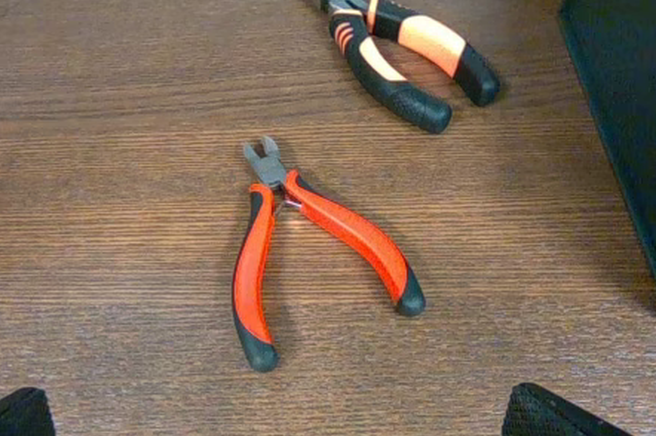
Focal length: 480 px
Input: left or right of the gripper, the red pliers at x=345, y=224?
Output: Aligning the TCP with the red pliers at x=345, y=224 requires a shift to the right.
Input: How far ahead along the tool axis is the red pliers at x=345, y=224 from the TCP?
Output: The remaining forward travel before the fingers are even with the red pliers at x=345, y=224 is 0.114 m.
